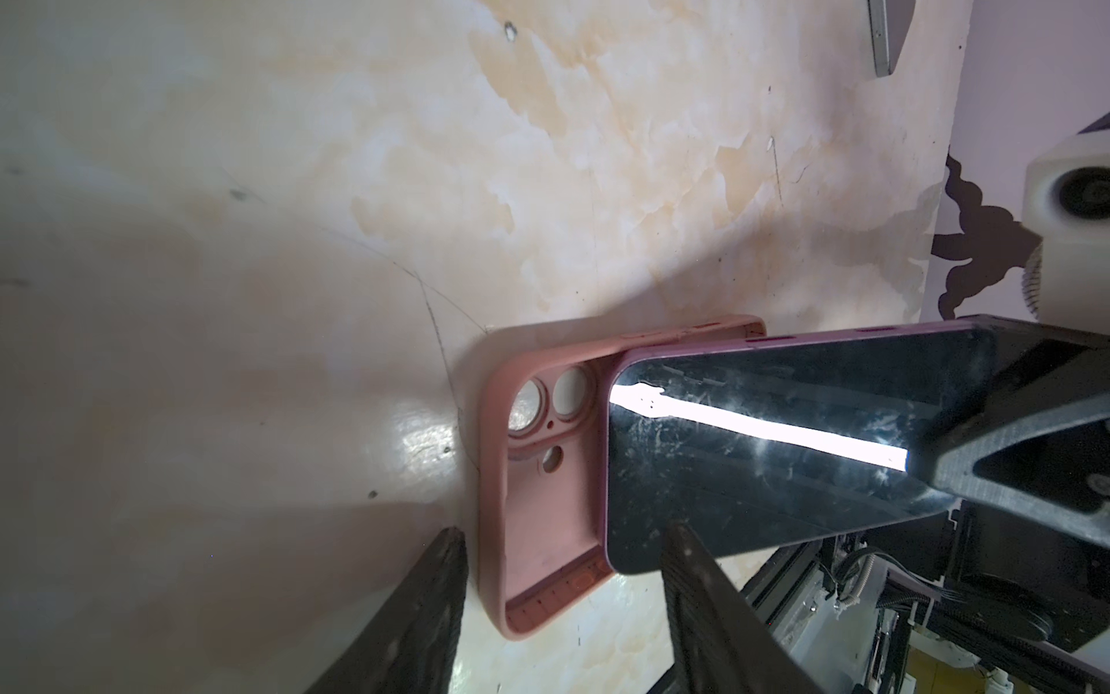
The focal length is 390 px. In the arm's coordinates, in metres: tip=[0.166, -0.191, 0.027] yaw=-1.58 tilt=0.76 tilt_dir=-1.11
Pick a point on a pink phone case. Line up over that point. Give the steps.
Pink phone case: at (788, 340)
Spot straight below the gripper: (513, 517)
Offset right in the picture ≈ 0.081 m
Offset up in the picture ≈ 0.044 m
Picture right, in the arm's axes = (cos(yaw), sin(yaw)) = (cos(-1.58), sin(-1.58)) = (-0.009, -1.000)
Picture up, in the arm's axes = (-sin(yaw), cos(yaw)) = (1.000, -0.009)
Move = offset right × picture right + offset up × picture up = 0.081 × (-0.009, -1.000) + 0.044 × (1.000, -0.009) = (0.043, -0.081) m
New position = tip + move = (0.166, -0.191) + (0.043, -0.081) = (0.209, -0.272) m
Distance to move = √(0.043² + (-0.081)²) = 0.092 m
Lined up already (within 0.02 m)? 0.092 ≥ 0.02, so no
